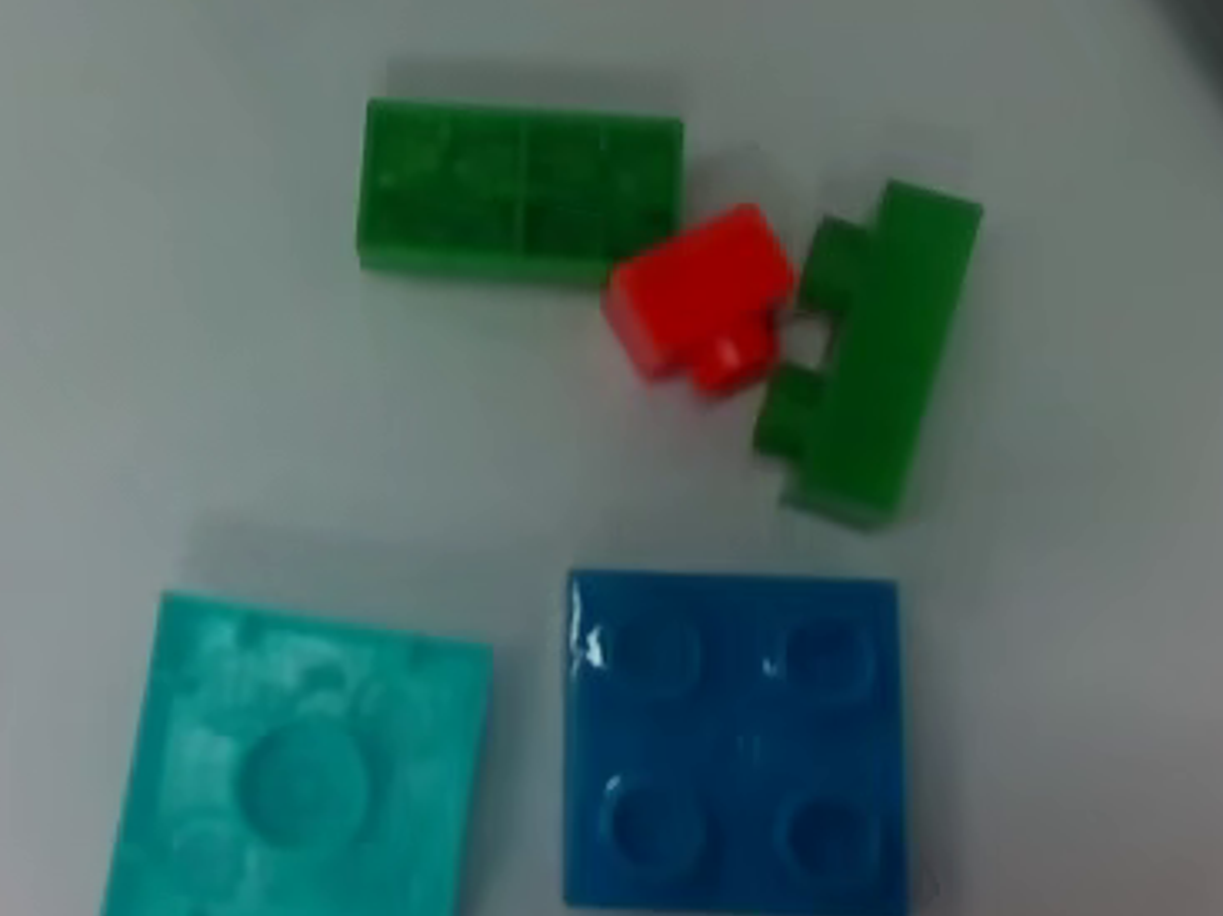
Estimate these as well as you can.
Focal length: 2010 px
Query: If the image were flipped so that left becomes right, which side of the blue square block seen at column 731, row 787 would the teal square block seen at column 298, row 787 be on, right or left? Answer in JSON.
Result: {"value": "right"}
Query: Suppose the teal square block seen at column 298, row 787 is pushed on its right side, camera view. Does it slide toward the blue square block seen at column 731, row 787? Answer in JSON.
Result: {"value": "no"}
